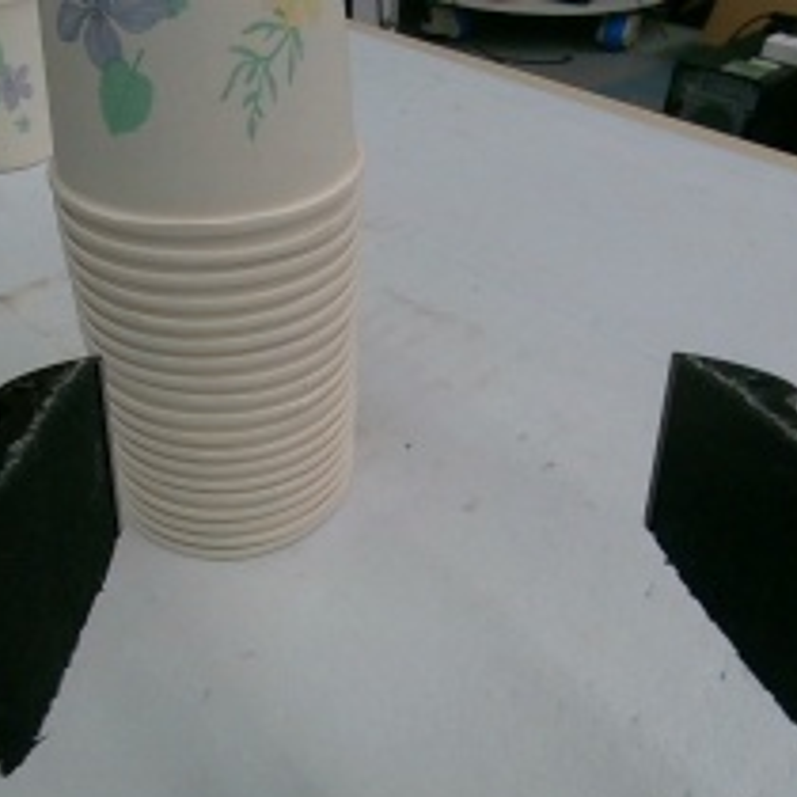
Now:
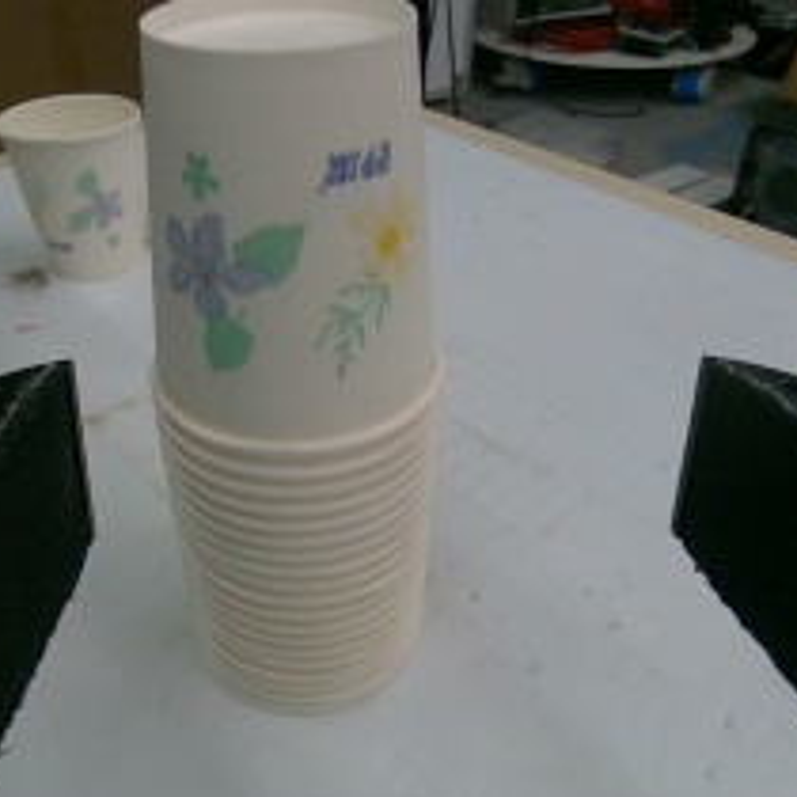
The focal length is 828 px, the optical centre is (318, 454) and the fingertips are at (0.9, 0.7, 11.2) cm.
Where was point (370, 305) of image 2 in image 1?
[279, 51]
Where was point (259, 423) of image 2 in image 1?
[164, 195]
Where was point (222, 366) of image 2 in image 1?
[120, 127]
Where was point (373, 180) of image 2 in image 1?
out of view
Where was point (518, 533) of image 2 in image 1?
[451, 386]
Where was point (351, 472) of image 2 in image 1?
[267, 257]
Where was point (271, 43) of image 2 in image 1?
out of view
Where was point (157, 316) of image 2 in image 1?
[49, 86]
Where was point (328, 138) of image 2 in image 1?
out of view
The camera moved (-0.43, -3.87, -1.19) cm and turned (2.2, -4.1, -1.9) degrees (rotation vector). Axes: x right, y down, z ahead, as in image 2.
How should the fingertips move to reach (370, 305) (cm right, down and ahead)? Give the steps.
In image 1: (279, 51)
Lens distortion: small
Corrected for the turn = (279, 51) rotated by (-2.2, 4.1, 1.9) degrees = (351, 90)
Shift in y = 90 − 305 = -215 px
Pixels from centre = 90 − 454 = -364 px
Depth = (focal length × move down − pixels from centre × move ahead) / shift = (828 × (-3.87) − (-364) × (-1.19)) / (-215) = (-3204.36 − 433.16) / (-215) = -3637.52 / (-215) = 16.9 cm
Right of the camera = (x − centre x) × depth / focal length = (370 − 318) × 16.9 / 828 = 1.1 cm
Down from the camera = (y − centre y) × depth / focal length = (305 − 454) × 16.9 / 828 = -3.0 cm
From the fingertips = (right, down, depth) − fingertips = (1.1, -3.0, 16.9) − (0.9, 0.7, 11.2) = (0.2, -3.7, 5.7) cm
Between the fingers? no
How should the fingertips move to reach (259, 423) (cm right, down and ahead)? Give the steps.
In image 1: (164, 195)
Lens distortion: small
Corrected for the turn = (164, 195) rotated by (-2.2, 4.1, 1.9) degrees = (234, 228)
Shift in y = 228 − 423 = -195 px
Pixels from centre = 228 − 454 = -226 px
Depth = (focal length × move down − pixels from centre × move ahead) / shift = (828 × (-3.87) − (-226) × (-1.19)) / (-195) = (-3204.36 − 268.94) / (-195) = -3473.3 / (-195) = 17.8 cm
Right of the camera = (x − centre x) × depth / focal length = (259 − 318) × 17.8 / 828 = -1.3 cm
Down from the camera = (y − centre y) × depth / focal length = (423 − 454) × 17.8 / 828 = -0.7 cm
From the fingertips = (right, down, depth) − fingertips = (-1.3, -0.7, 17.8) − (0.9, 0.7, 11.2) = (-2.2, -1.4, 6.6) cm
Between the fingers? no
